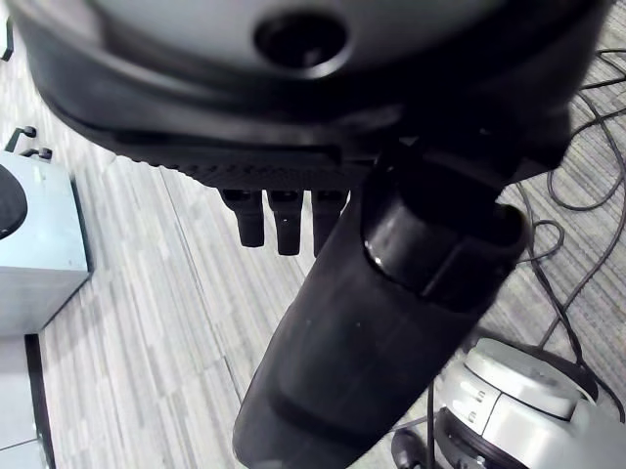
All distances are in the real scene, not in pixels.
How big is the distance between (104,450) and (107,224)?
82.4 cm

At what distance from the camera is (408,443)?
59.5cm

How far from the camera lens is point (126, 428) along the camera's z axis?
973 millimetres

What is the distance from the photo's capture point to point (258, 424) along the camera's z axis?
92mm

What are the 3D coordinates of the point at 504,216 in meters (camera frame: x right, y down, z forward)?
(0.031, -0.005, 0.052)

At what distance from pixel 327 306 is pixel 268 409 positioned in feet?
0.143

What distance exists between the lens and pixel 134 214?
44.20 inches

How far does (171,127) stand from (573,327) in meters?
0.625

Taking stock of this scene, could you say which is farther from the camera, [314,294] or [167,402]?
[167,402]

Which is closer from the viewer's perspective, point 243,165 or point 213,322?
point 243,165

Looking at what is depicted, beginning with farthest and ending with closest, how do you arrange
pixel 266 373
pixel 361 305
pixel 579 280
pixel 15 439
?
pixel 15 439 > pixel 579 280 > pixel 266 373 > pixel 361 305

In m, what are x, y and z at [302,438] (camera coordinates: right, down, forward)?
(-0.007, 0.052, 0.081)

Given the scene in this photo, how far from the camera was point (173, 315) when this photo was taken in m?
0.956

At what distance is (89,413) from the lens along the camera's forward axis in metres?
1.069

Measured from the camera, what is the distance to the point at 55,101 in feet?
0.171

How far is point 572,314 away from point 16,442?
1812 millimetres

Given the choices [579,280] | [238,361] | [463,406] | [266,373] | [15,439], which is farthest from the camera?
[15,439]

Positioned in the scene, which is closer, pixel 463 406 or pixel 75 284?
pixel 463 406

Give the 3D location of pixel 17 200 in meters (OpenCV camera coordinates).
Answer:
(-1.162, -0.177, 1.093)

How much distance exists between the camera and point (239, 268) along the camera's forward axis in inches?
34.01

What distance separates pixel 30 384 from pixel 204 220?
1.103m

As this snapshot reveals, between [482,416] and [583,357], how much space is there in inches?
12.87

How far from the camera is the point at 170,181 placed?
1054 millimetres
